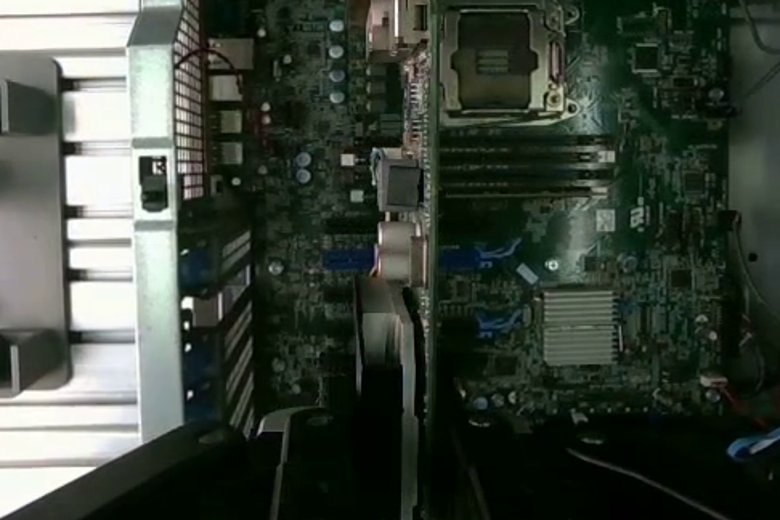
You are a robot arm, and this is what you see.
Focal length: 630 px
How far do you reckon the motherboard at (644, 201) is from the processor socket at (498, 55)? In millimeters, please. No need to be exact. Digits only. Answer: 124
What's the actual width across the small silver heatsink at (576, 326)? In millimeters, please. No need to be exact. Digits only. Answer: 43
